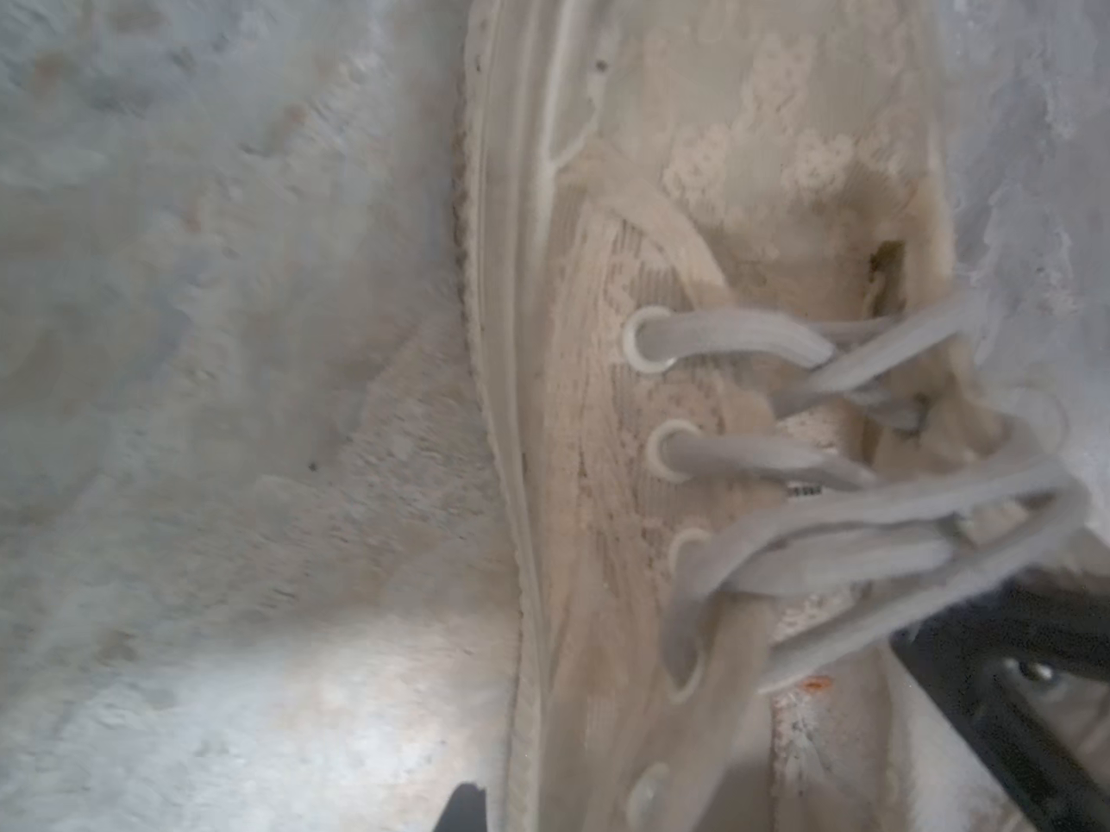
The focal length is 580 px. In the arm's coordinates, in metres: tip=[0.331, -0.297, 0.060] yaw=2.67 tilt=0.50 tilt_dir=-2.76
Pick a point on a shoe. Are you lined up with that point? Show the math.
Shoe: at (735, 139)
Going straight down, the gripper lands at: (473, 682)
Offset right in the image ≈ 0.043 m
Offset up in the image ≈ 0.106 m
Image right, in the arm's axes = (cos(yaw), sin(yaw)) = (cos(2.67), sin(2.67)) = (-0.891, 0.454)
Image up, in the arm's axes = (-sin(yaw), cos(yaw)) = (-0.454, -0.891)
Move = offset right × image right + offset up × image up = 0.043 × (-0.891, 0.454) + 0.106 × (-0.454, -0.891) = (-0.086, -0.075) m
Target = tip + move = (0.331, -0.297) + (-0.086, -0.075) = (0.245, -0.372) m
Distance to move = √((-0.086)² + (-0.075)²) = 0.114 m
Lined up (within 0.02 m)? 0.114 ≥ 0.02, so no
